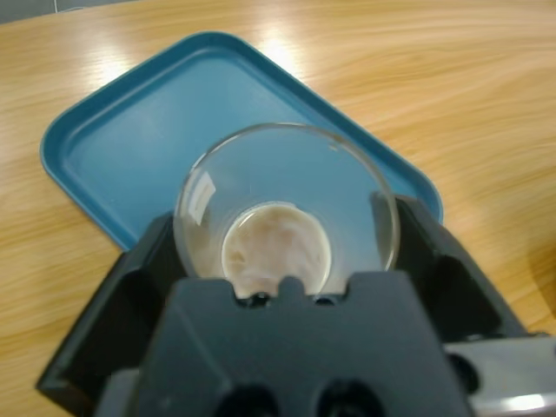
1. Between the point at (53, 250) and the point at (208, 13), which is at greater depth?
The point at (208, 13) is more distant.
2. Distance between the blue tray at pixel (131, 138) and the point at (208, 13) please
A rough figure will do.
I get 15 cm.
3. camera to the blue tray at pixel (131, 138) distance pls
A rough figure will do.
Around 18 cm.
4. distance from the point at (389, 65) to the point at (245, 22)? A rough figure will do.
Approximately 14 cm.
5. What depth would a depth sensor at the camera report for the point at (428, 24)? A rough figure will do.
I'd estimate 26 cm.
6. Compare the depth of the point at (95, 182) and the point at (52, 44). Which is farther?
That's the point at (52, 44).
